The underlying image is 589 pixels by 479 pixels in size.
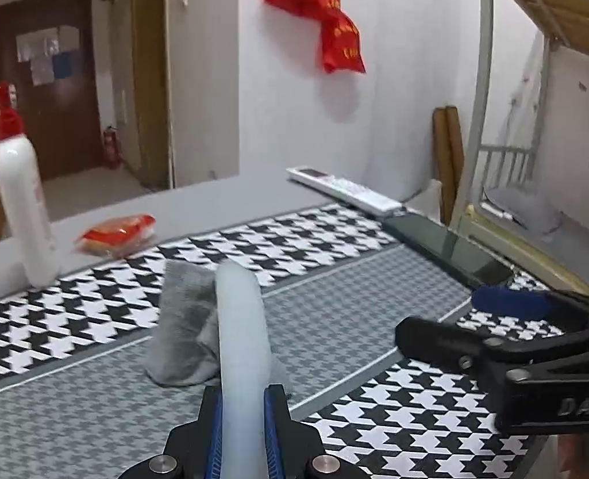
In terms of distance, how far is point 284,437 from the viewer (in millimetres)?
84

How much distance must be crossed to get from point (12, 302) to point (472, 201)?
1.56 m

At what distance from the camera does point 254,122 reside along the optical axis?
1.38 metres

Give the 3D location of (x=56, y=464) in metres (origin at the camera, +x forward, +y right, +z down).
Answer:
(0.133, -0.131, 0.121)

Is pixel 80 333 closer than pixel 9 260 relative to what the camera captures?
Yes

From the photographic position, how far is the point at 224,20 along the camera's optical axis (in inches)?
48.15

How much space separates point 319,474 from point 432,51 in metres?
2.32

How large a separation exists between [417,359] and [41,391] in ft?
0.76

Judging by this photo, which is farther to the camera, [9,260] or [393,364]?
[9,260]

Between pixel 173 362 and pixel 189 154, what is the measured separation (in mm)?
1785

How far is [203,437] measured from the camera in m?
0.08

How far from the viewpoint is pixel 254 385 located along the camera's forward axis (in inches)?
4.59

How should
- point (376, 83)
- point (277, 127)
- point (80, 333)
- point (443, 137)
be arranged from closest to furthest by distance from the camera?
1. point (80, 333)
2. point (277, 127)
3. point (376, 83)
4. point (443, 137)

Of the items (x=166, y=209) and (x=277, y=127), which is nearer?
(x=166, y=209)

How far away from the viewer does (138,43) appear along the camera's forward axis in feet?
7.16

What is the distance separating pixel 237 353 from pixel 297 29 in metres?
1.50

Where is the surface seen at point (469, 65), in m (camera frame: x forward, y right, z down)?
(1.977, 1.198, -1.209)

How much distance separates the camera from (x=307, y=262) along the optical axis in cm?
34.7

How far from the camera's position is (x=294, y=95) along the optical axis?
1.43m

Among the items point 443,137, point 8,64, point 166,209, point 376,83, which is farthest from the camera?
point 8,64

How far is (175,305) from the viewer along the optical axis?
7.72 inches

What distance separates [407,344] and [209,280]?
0.12 m

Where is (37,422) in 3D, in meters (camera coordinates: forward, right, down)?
(0.154, -0.158, 0.109)
